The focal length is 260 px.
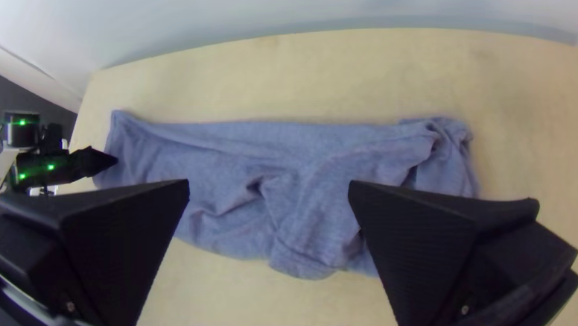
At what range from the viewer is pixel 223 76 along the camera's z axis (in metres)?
0.360

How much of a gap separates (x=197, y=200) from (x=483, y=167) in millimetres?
343

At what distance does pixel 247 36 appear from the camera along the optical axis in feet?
1.334

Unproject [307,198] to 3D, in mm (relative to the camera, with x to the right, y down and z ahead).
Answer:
(19, 37, 264)

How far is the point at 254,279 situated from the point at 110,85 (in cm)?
54.4

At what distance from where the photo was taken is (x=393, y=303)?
3.00 inches

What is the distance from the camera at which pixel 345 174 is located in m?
0.255

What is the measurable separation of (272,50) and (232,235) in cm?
25.5

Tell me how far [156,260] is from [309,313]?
23.2 cm

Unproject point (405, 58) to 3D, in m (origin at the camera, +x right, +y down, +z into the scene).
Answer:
(0.145, -0.121, 0.271)

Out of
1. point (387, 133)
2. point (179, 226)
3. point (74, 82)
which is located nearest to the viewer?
point (387, 133)

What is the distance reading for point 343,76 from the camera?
0.970 ft

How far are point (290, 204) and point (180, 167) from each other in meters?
0.173

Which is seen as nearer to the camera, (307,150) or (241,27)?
(307,150)

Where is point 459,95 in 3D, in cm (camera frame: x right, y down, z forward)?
(19.9, -6.9, 24.0)

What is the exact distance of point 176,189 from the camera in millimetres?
91

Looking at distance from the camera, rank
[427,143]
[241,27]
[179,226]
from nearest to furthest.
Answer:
[427,143], [179,226], [241,27]

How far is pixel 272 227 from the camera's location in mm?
272

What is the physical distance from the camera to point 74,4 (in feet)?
0.956

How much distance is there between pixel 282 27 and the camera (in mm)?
377

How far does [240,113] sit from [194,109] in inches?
3.34

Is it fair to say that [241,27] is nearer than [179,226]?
No

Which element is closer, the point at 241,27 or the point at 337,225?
the point at 337,225
